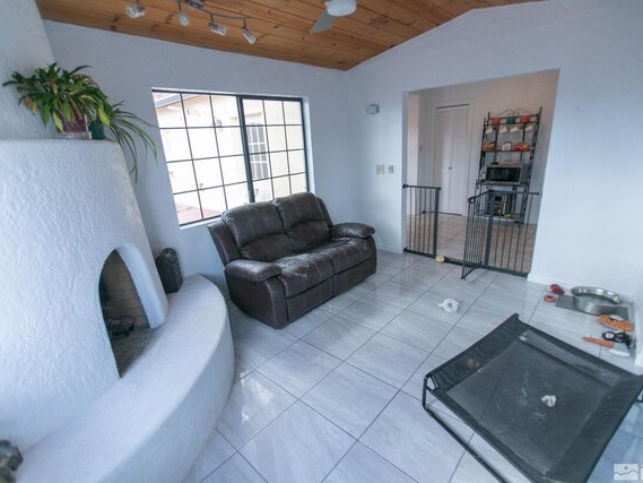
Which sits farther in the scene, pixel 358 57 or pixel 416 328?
pixel 358 57

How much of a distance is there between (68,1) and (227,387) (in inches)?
108

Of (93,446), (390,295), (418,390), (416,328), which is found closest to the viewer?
(93,446)

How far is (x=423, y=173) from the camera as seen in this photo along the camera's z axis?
21.3 ft

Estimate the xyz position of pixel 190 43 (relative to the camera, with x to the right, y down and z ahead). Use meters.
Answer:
(-1.21, -1.83, 2.90)

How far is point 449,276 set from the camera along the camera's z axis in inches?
150

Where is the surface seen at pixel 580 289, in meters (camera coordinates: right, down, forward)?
(2.57, 0.47, 3.12)

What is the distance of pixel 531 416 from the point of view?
161 centimetres

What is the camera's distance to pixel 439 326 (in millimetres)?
2822

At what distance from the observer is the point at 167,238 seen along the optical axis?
119 inches

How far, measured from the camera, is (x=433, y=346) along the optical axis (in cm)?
255

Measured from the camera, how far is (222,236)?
10.2 feet

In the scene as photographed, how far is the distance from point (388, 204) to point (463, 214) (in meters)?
2.52

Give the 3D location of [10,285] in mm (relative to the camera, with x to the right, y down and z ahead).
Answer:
(-1331, 189, 1340)

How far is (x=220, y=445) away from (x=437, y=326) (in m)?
1.96

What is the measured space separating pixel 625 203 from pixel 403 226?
235 cm

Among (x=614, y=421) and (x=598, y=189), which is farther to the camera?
(x=598, y=189)

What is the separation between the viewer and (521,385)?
5.97 feet

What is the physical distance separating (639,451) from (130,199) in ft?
10.8

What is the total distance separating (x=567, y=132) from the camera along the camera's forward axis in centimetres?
300

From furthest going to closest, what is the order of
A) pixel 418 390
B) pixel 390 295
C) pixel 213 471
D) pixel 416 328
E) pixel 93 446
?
pixel 390 295 → pixel 416 328 → pixel 418 390 → pixel 213 471 → pixel 93 446

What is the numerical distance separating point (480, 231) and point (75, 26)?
4.76m
